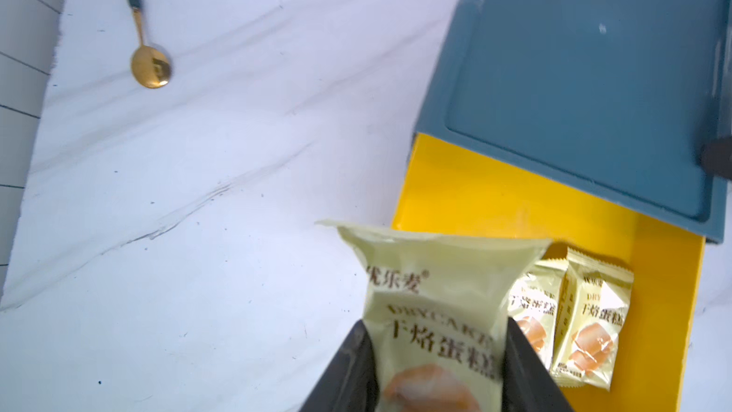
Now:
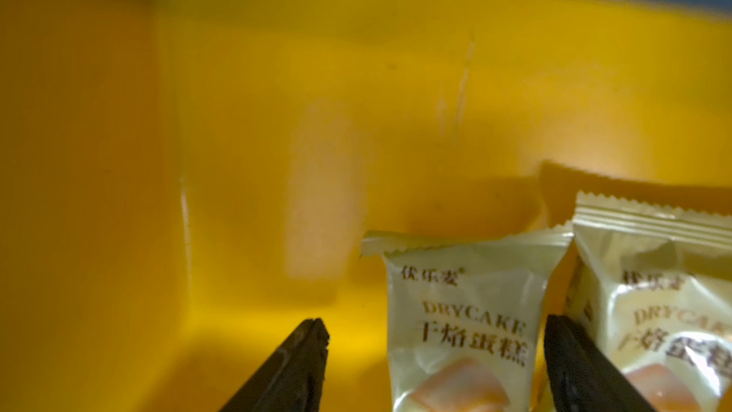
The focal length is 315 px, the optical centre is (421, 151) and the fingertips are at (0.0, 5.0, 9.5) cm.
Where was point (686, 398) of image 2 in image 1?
[607, 339]
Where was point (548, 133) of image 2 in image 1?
[557, 228]
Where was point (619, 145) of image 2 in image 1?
[579, 235]
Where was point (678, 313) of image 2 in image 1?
[602, 298]
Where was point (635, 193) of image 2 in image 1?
[585, 252]
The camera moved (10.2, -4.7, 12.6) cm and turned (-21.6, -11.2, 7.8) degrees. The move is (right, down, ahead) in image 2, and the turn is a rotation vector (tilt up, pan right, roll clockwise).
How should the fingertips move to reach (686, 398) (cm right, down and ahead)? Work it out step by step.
Same point in image 1: (607, 339)
Lens distortion: small
Without the rotation = (607, 339) rotated by (21.6, 11.2, -7.8) degrees = (686, 188)
Shift in y = 188 − 398 = -210 px
Pixels from centre = 188 − 151 = 37 px
Depth = (focal length × move down − pixels from centre × move ahead) / shift = (315 × (-4.7) − 37 × 12.6) / (-210) = (-1480.5 − 466.2) / (-210) = -1946.7 / (-210) = 9.3 cm
Right of the camera ≈ 7.8 cm
Down from the camera ≈ 6.8 cm
Offset = (right, down, depth) − fingertips = (7.8, 6.8, 9.3) − (0.0, 5.0, 9.5) = (7.8, 1.8, -0.2) cm
Between the fingers? no
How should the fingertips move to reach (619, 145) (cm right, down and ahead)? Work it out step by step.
Same point in image 1: (579, 235)
Lens distortion: small, but non-square pixels can throw off triangulation
Depth ≈ 9.7 cm
Right of the camera = (x − centre x) × depth / focal length = (619 − 421) × 9.7 / 315 = 6.1 cm
Down from the camera = (y − centre y) × depth / focal length = (145 − 151) × 9.7 / 315 = -0.2 cm
Offset = (right, down, depth) − fingertips = (6.1, -0.2, 9.7) − (0.0, 5.0, 9.5) = (6.1, -5.2, 0.2) cm
Between the fingers? no
